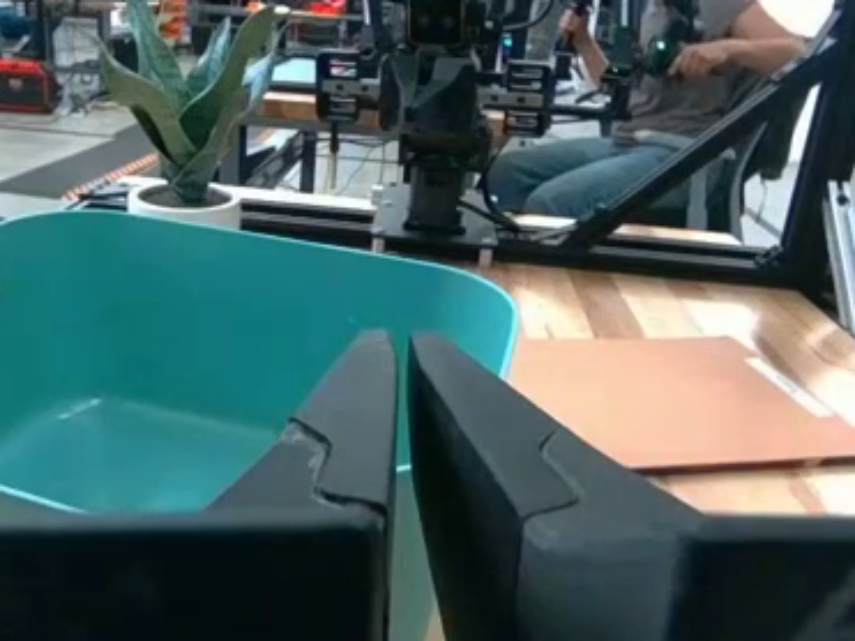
What up/down adjustment of the end effector, in its own frame, centers it on the bin @ (102, 397)? A rough figure will do. Answer in a sentence.
From the hand camera's perspective, the bin @ (102, 397) is offset from the gripper centerline by 194 mm down.
What's the sideways correction so the jaws line up with the bin @ (102, 397)? A rough figure will do. Answer in a sentence.
Lining my fingers up with the bin @ (102, 397) takes a sideways move of 165 mm to the left.
